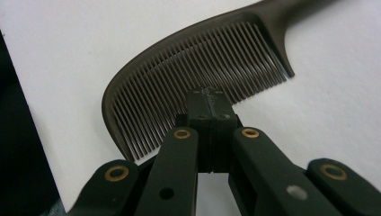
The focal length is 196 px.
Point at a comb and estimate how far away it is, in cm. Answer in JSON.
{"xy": [198, 58], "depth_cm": 10.1}
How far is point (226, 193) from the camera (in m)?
0.098
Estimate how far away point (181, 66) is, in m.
0.101
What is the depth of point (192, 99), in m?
0.090
